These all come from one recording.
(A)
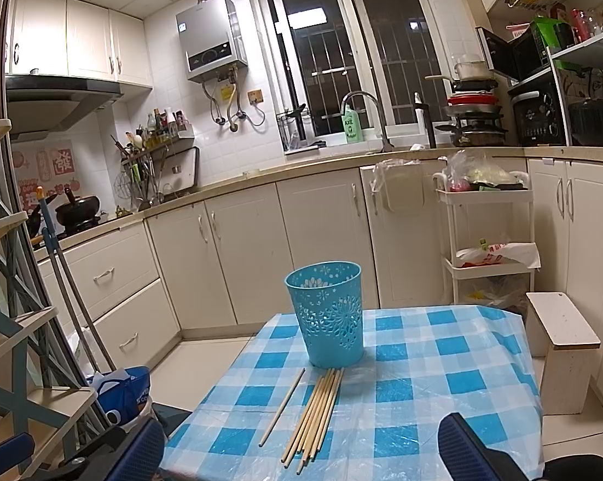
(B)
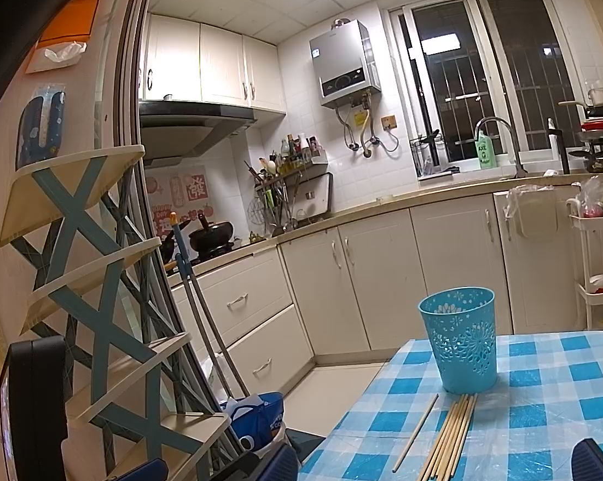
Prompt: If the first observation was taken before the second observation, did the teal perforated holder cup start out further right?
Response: No.

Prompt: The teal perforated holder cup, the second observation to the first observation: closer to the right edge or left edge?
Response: Left edge.

